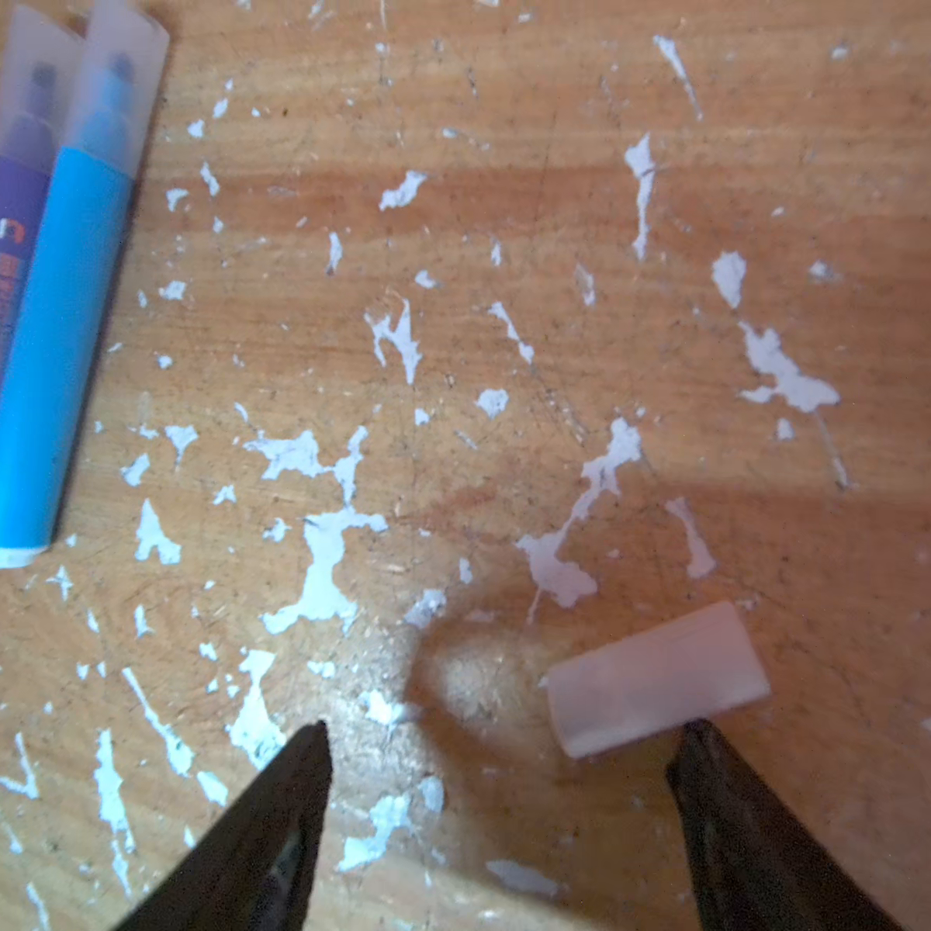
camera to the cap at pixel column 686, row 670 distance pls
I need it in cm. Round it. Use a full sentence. The z-distance from the camera to the cap at pixel column 686, row 670 is 10 cm.
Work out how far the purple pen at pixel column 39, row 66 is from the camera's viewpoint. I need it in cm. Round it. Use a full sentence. The purple pen at pixel column 39, row 66 has a depth from the camera of 14 cm.
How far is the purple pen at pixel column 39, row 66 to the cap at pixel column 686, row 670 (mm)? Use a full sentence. The vector from the purple pen at pixel column 39, row 66 to the cap at pixel column 686, row 670 has a length of 209 mm.
